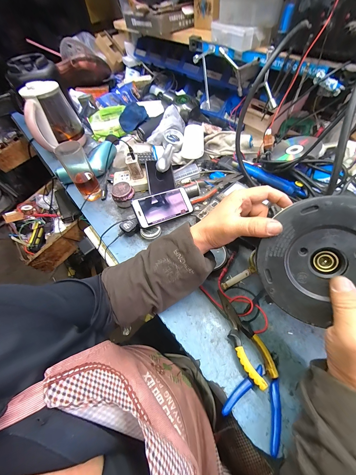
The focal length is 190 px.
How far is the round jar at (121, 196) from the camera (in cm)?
54.5
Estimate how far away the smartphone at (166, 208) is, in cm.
50.0
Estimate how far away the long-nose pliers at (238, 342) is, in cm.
34.6
